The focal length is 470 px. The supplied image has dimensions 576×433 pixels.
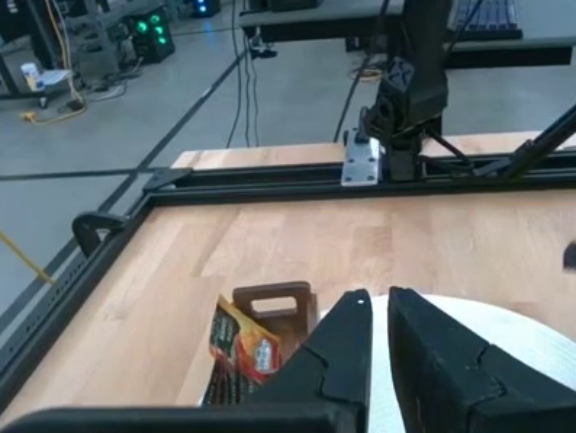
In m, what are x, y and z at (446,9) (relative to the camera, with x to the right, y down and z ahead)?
(0.169, -0.222, 0.489)

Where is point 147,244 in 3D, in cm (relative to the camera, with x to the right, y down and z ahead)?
(-18.1, 3.7, 62.9)

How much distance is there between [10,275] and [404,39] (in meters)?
2.230

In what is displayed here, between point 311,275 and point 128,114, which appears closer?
point 311,275

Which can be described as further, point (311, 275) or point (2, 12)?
point (2, 12)

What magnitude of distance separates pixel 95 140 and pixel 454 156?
3274 mm

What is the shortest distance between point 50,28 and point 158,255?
173.84 inches

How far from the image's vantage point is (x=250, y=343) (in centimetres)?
37.7

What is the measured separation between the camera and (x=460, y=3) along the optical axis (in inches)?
42.50

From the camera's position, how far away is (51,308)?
1.712 feet

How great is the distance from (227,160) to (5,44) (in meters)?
4.313

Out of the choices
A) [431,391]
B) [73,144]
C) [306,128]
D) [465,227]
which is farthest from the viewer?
[73,144]

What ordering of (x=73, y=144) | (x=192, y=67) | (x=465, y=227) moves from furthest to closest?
1. (x=192, y=67)
2. (x=73, y=144)
3. (x=465, y=227)

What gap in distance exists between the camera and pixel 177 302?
52.1 cm

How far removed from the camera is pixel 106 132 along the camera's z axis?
11.627ft

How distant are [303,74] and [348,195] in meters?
3.344

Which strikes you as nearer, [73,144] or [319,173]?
[319,173]

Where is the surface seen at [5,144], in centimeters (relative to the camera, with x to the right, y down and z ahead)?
(-210.0, -53.6, 368.1)

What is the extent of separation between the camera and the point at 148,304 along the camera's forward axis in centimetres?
52.7

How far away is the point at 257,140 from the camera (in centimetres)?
289.2

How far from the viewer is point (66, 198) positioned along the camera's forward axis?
2.771 m

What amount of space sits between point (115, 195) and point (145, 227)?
2.174m

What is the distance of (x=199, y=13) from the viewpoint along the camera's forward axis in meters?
5.588
